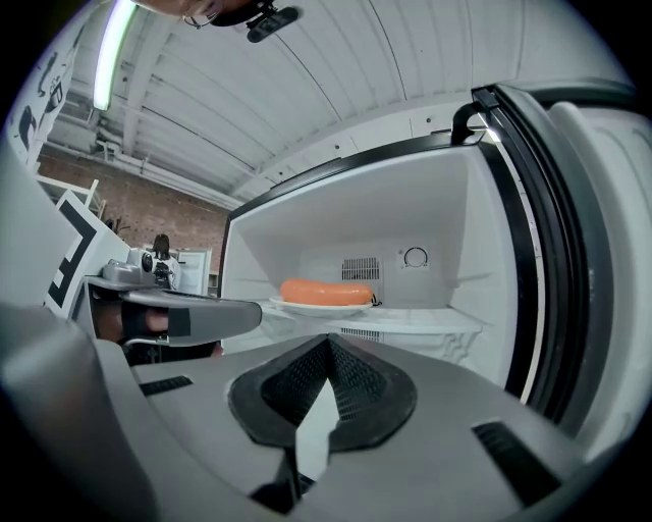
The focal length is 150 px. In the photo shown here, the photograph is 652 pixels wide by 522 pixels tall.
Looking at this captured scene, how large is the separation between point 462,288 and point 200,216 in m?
3.134

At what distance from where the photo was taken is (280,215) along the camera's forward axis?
0.754ft

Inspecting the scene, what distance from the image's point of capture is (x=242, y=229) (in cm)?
27.1

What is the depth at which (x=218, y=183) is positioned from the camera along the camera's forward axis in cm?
226.8

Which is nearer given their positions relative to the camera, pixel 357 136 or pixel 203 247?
pixel 357 136

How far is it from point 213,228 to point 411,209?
3050mm

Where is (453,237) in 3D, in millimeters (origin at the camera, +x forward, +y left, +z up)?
(175, -172, 31)

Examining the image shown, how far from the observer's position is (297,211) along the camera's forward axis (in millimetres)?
219

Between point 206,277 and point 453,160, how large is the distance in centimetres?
199.5

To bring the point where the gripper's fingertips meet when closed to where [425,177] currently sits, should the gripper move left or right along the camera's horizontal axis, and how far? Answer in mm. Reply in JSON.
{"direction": "right", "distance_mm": 105}

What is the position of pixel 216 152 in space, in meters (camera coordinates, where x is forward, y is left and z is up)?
(1.546, 1.498, 1.437)

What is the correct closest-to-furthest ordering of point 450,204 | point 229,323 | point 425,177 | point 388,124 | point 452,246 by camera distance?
point 229,323, point 425,177, point 450,204, point 452,246, point 388,124

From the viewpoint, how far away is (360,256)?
0.337 m

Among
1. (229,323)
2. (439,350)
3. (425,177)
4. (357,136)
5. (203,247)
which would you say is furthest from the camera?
(203,247)

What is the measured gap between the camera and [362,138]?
154.6 cm

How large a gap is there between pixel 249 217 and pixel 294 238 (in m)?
0.109

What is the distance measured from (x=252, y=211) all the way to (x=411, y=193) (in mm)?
230

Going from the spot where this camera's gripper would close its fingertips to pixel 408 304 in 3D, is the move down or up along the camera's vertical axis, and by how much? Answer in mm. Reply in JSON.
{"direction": "down", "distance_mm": 34}

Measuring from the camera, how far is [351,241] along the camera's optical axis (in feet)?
1.087

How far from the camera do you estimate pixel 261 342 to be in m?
0.290

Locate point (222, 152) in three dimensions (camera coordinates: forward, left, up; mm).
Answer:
(1610, 1446, 1467)

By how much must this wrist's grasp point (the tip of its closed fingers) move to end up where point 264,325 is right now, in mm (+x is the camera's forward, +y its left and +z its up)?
(197, 131, -90)

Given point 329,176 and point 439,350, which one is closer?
point 329,176

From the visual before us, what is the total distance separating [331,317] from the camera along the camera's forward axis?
0.560ft

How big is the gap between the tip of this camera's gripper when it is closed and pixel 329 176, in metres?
0.152

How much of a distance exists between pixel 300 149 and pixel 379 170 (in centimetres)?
192.3

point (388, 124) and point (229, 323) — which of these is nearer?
point (229, 323)
